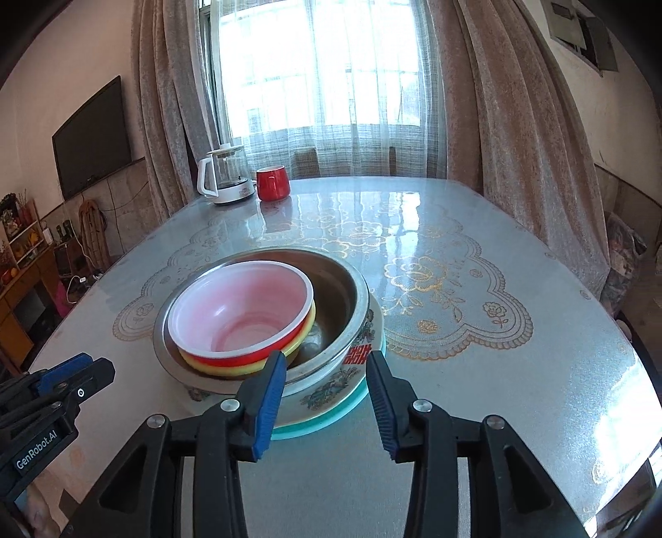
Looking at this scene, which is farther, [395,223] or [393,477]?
[395,223]

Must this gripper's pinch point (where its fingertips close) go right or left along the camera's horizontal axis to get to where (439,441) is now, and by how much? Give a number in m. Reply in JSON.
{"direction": "right", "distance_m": 0.031}

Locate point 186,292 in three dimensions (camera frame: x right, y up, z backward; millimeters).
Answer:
(-118, -2, -193)

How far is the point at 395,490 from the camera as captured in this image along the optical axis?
12.7 cm

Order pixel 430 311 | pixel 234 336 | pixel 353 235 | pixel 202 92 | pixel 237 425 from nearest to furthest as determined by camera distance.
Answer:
pixel 237 425 < pixel 234 336 < pixel 430 311 < pixel 353 235 < pixel 202 92

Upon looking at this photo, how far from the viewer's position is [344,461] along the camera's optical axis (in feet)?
0.491

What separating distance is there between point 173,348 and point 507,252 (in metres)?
0.487

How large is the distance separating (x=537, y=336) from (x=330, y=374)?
0.798 ft

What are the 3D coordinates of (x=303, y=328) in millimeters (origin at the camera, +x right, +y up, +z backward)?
(-15, -26, -170)

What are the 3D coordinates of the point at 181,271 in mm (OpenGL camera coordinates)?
(-248, 32, -386)

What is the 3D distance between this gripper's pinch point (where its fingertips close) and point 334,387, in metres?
0.042

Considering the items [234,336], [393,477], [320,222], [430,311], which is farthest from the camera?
[320,222]

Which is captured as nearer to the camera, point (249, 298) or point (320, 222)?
point (249, 298)

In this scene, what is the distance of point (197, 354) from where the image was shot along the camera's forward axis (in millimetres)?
137

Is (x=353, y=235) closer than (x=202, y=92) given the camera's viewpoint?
Yes

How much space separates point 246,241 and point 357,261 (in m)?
0.218

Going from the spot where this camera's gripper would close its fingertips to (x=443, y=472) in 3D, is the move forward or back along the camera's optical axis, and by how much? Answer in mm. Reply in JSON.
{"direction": "back", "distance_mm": 82}

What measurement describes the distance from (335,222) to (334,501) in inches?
17.90

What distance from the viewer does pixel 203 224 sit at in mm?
564

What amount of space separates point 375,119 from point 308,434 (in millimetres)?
1120

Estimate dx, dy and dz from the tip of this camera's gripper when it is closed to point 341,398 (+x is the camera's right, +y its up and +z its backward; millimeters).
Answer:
(8, -33, -22)

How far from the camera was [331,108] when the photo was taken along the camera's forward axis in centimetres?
88.0

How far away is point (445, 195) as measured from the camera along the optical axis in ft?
2.028

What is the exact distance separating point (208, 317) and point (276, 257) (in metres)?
0.089

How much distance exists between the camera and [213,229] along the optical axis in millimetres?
522

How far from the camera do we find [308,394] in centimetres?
15.8

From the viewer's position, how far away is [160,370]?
0.219 meters
